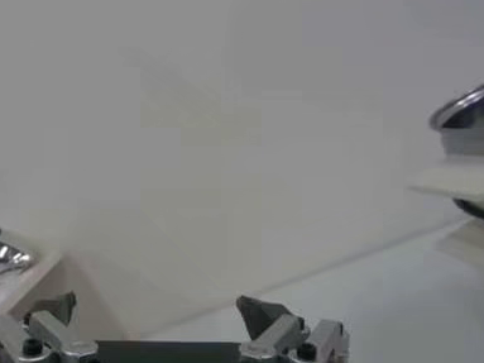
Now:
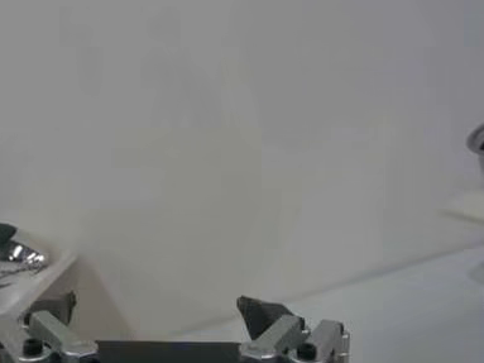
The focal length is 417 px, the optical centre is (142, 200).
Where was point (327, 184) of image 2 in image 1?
[305, 172]
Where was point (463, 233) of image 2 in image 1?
[434, 214]
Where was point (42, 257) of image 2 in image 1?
[27, 257]
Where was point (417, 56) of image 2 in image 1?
[384, 45]
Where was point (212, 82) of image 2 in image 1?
[189, 77]
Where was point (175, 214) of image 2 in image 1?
[158, 208]
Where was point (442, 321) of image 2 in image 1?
[417, 298]
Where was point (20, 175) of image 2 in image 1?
[3, 176]
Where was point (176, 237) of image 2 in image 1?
[160, 231]
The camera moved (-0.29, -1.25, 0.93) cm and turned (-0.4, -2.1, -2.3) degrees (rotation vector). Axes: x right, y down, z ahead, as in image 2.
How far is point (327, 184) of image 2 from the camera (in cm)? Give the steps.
Same point in image 1: (305, 172)
Lens distortion: small
Corrected for the turn = (305, 172) rotated by (0.4, 2.1, 2.3) degrees = (324, 176)
Parallax in y = 176 - 184 = -8 px, too small to triangulate
Depth ≈ 64.6 cm
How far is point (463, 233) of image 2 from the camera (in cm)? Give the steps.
Same point in image 1: (434, 214)
Lens distortion: small
Corrected for the turn = (434, 214) rotated by (0.4, 2.1, 2.3) degrees = (457, 224)
Parallax in y = 224 - 233 = -9 px, too small to triangulate
Depth ≈ 61.7 cm
